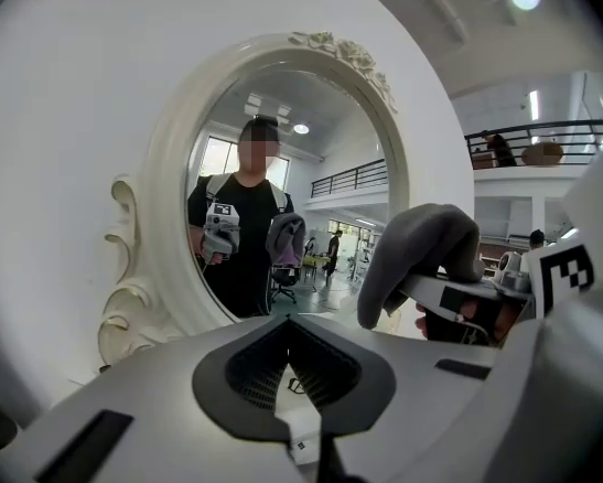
[request] Report the depth value at the cloth @ (420, 244).
(A) 3 in
(B) 5 in
[reply] B
[request] Report the depth value at the point at (207, 94).
(A) 45 in
(B) 6 in
(C) 23 in
(D) 11 in
[reply] B
[request] Report the depth value at the point at (432, 200).
(A) 18 in
(B) 4 in
(C) 38 in
(D) 9 in
[reply] A
[request] Report the depth value at the point at (362, 294).
(A) 6 in
(B) 17 in
(C) 28 in
(D) 10 in
[reply] A
[request] Report the depth value at the point at (147, 151).
(A) 2 in
(B) 5 in
(C) 3 in
[reply] B
